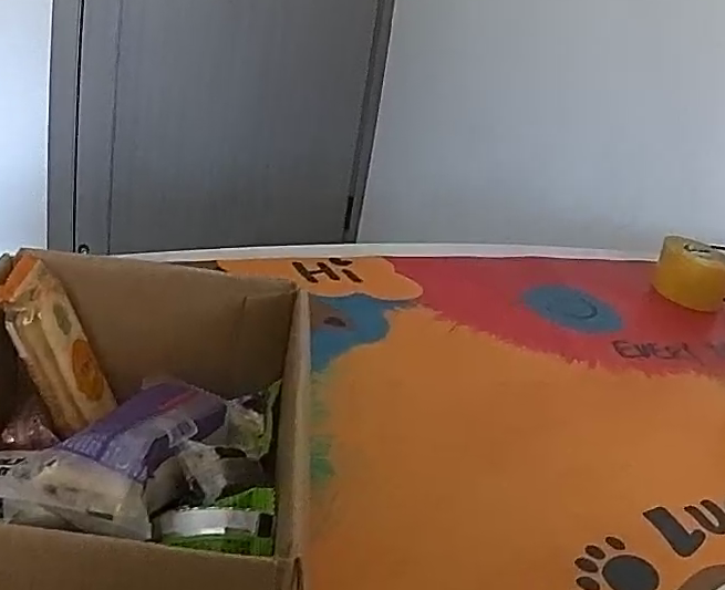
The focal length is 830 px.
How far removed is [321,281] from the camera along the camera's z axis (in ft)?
2.206

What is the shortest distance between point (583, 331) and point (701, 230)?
699 mm

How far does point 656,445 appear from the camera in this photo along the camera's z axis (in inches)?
20.94

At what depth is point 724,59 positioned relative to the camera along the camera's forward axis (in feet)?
3.895

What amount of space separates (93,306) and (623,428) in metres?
0.357

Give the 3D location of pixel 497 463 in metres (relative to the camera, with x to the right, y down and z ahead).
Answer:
(0.081, 0.098, 0.481)

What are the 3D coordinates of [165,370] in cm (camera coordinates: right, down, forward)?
(-10.2, 3.8, 41.8)

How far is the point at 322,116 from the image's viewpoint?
7.217ft

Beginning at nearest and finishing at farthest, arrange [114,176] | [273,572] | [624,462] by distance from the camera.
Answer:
1. [273,572]
2. [624,462]
3. [114,176]

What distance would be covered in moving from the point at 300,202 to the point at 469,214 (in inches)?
23.30

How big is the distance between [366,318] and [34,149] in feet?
5.031

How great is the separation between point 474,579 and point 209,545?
0.486 ft

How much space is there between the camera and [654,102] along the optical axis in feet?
4.385

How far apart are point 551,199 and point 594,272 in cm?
81.5

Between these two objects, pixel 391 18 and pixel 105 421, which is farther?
pixel 391 18

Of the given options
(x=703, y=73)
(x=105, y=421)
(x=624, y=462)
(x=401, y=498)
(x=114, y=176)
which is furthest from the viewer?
(x=114, y=176)

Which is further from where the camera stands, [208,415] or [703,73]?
[703,73]

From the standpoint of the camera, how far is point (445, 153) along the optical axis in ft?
6.346

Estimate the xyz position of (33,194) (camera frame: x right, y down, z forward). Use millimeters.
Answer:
(-800, -267, 1926)

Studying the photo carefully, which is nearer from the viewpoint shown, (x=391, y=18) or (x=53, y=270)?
(x=53, y=270)

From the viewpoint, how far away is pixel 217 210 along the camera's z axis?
7.164 ft

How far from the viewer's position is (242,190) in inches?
86.37

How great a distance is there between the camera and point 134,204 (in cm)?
207.2
